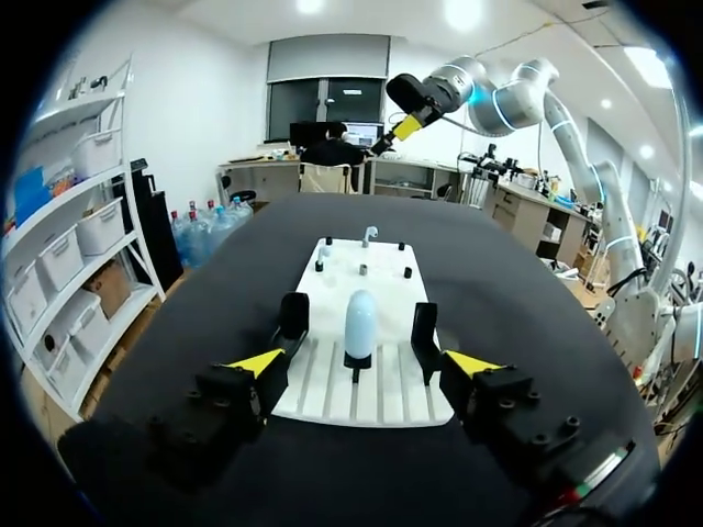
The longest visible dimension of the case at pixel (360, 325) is 0.054 m.
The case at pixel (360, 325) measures 0.023 m across.
